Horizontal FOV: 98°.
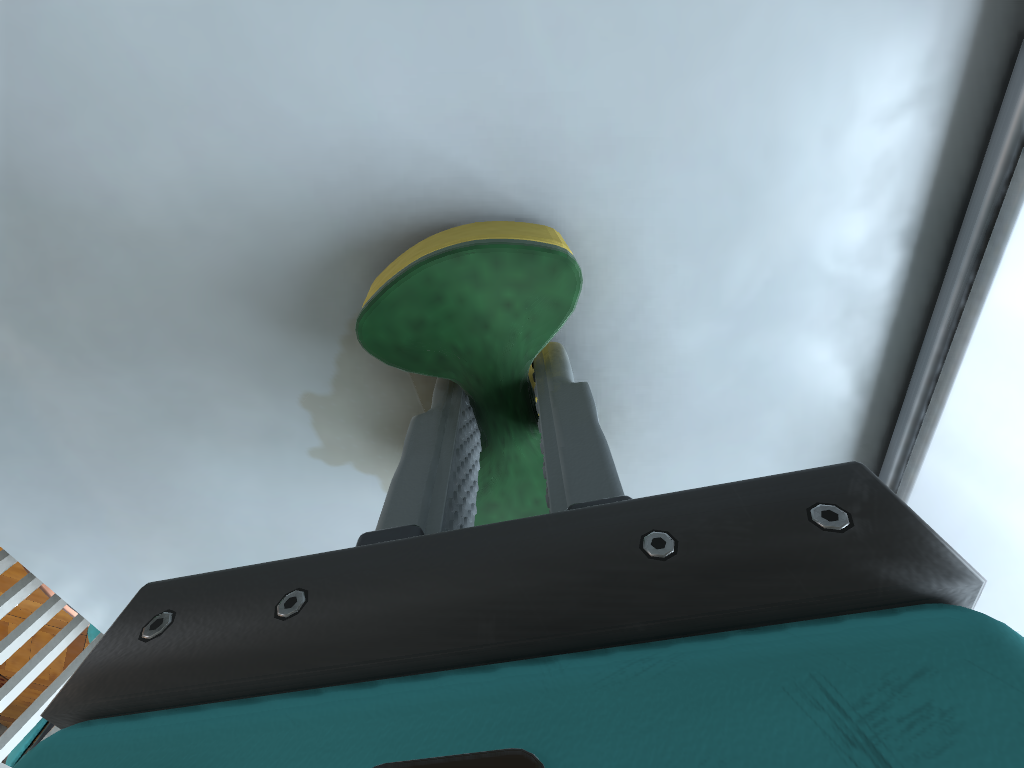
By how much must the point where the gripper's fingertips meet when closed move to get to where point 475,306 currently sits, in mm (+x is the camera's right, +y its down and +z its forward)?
(-8, -18, -38)

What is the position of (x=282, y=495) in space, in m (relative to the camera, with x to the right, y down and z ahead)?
(-0.098, 0.048, 0.191)

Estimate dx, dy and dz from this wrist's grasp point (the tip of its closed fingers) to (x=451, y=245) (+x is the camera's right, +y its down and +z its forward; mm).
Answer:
(-13, -33, -40)

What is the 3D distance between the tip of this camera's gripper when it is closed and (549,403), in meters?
0.040

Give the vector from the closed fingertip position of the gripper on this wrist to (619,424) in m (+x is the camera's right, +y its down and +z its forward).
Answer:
(0.043, 0.018, 0.021)

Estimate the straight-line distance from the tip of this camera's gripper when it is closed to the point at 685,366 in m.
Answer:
0.065

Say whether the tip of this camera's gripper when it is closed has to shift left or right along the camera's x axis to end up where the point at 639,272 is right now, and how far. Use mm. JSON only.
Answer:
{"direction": "right", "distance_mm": 43}

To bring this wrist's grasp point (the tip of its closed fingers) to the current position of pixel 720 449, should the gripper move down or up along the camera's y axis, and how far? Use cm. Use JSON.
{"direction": "down", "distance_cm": 2.8}

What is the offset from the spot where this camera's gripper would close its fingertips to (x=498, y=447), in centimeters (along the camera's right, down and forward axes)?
(-0.2, 2.2, -1.5)

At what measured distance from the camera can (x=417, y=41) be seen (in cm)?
11.4

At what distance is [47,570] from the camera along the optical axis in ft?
0.707

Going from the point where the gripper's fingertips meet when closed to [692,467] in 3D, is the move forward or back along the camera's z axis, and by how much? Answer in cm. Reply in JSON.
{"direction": "forward", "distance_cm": 3.2}

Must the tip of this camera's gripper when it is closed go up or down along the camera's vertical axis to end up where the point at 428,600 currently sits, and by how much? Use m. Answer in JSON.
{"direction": "down", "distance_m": 0.030}

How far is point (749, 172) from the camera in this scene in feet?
0.424

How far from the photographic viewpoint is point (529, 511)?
0.494ft

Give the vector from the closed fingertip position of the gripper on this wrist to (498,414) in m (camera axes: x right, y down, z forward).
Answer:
(-0.002, 0.011, -0.022)

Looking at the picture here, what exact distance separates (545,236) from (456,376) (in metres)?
0.045

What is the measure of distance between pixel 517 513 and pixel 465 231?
9.1 centimetres

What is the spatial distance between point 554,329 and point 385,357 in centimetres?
4.6

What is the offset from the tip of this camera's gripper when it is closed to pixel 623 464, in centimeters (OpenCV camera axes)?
(4.7, 3.5, 3.1)
